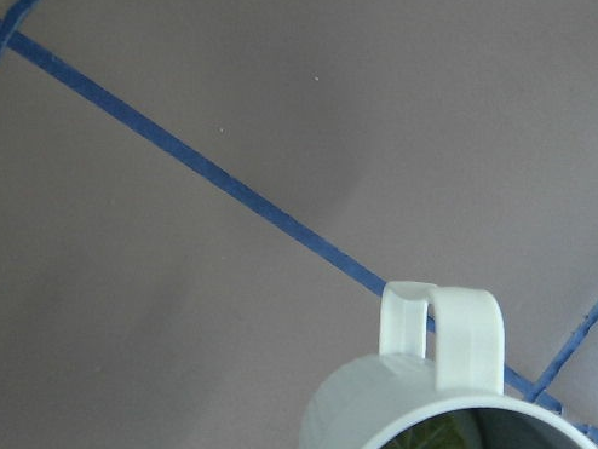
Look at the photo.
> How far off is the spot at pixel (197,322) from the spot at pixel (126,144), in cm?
11.2 cm
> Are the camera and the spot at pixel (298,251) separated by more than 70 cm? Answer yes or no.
no
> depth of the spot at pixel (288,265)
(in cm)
34.1 cm
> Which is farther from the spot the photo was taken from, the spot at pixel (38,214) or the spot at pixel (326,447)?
the spot at pixel (38,214)
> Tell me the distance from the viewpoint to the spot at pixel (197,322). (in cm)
33.6 cm
